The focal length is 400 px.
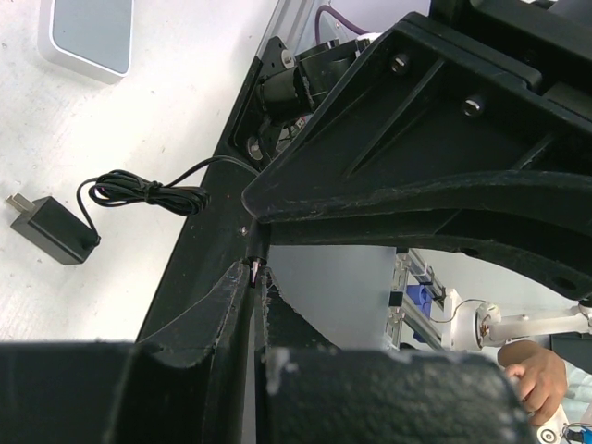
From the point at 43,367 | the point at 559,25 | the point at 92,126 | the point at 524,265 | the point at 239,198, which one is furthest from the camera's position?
the point at 239,198

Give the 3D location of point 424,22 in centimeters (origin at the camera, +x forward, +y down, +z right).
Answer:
(13.5, -6.5, 4.2)

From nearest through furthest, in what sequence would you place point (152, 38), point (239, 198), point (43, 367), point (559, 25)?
point (43, 367)
point (559, 25)
point (152, 38)
point (239, 198)

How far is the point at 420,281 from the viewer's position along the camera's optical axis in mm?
948

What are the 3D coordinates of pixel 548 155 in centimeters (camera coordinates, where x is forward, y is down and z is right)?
(11.9, -1.9, 7.2)

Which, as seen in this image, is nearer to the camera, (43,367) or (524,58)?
(43,367)

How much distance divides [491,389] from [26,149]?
1.132ft

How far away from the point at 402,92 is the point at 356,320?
598mm

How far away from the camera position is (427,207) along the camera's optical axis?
0.131 metres

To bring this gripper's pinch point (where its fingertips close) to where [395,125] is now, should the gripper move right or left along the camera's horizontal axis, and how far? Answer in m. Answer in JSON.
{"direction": "right", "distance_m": 0.048}

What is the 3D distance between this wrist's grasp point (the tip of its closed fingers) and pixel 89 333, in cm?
23.9

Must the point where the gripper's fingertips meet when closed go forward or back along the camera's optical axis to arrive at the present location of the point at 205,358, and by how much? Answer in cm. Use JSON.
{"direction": "back", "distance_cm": 8.8}

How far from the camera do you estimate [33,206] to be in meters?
0.271

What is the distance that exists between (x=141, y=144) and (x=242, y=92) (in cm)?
17.3

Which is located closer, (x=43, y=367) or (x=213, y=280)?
(x=43, y=367)

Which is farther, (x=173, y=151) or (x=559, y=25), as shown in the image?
(x=173, y=151)

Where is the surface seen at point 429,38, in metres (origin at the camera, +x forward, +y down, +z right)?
(0.132, -0.059, 0.043)

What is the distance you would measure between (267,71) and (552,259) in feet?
1.512

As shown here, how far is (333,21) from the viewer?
70.6cm

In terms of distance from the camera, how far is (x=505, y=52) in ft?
0.427

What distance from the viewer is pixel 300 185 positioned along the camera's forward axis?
138mm

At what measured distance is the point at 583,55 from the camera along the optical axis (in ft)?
0.377

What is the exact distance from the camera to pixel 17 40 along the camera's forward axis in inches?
11.40

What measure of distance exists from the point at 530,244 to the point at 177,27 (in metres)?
0.411

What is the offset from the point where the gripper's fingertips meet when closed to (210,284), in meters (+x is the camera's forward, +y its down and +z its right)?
(0.279, 0.049, -0.077)

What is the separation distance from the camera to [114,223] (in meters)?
0.343

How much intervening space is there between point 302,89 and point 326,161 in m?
0.369
